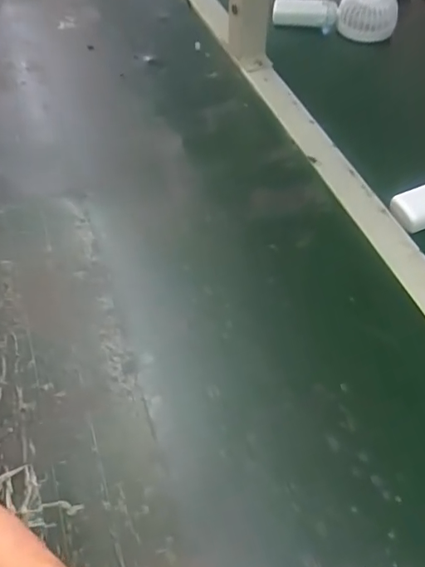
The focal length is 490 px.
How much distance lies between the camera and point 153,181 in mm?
538

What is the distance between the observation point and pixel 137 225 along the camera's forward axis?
0.49m

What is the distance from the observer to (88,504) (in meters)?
0.33

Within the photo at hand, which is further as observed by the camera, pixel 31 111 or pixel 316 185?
pixel 31 111

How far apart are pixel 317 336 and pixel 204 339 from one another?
0.307 feet

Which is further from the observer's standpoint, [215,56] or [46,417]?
[215,56]

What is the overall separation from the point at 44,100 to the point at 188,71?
194 mm

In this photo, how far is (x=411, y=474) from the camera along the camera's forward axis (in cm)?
33.5

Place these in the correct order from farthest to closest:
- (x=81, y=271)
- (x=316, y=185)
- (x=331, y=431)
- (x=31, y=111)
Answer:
1. (x=31, y=111)
2. (x=316, y=185)
3. (x=81, y=271)
4. (x=331, y=431)

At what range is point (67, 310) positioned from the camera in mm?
427

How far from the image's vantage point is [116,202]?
20.41 inches

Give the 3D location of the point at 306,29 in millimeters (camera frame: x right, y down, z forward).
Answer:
(147, -393, 780)

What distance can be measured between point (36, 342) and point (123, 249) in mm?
119

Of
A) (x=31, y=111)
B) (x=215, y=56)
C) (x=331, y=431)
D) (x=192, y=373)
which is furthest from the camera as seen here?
(x=215, y=56)

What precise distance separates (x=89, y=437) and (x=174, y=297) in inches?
5.43

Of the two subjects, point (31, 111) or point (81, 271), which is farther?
point (31, 111)

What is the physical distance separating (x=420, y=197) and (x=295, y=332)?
0.23m

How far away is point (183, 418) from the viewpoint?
0.36 m

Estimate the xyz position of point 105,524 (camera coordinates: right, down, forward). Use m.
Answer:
(-0.070, 0.157, 0.319)

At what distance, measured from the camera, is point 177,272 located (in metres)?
0.45

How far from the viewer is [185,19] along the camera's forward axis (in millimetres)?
779

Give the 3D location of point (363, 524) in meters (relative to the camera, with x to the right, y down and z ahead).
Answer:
(0.100, 0.159, 0.315)

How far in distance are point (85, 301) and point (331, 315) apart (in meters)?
0.21
